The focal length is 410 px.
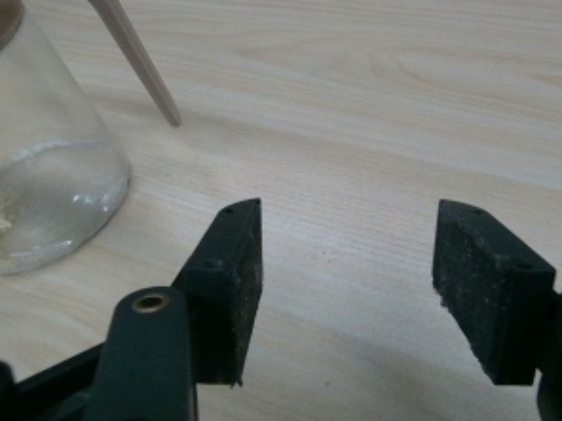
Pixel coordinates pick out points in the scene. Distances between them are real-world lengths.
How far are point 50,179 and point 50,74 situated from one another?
0.04 m

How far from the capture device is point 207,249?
79 millimetres

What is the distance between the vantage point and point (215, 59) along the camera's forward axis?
23.9 cm

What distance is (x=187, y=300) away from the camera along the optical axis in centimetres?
7.1

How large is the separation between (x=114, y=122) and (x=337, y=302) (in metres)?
0.15

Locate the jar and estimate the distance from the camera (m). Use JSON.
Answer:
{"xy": [10, 177], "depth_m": 0.146}

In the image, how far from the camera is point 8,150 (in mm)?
141

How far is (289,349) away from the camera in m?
0.14

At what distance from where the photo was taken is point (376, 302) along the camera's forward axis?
5.45 inches

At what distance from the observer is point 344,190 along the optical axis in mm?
168

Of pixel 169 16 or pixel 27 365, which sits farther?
pixel 169 16

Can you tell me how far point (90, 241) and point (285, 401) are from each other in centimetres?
10.4

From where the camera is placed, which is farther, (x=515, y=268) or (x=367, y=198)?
(x=367, y=198)

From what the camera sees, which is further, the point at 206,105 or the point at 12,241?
the point at 206,105

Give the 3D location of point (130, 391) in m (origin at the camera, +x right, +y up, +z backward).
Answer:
(-0.018, -0.022, -0.051)

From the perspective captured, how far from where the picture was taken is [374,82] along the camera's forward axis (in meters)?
0.20

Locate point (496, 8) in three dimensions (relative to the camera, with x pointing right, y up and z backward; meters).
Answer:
(0.125, 0.117, -0.226)
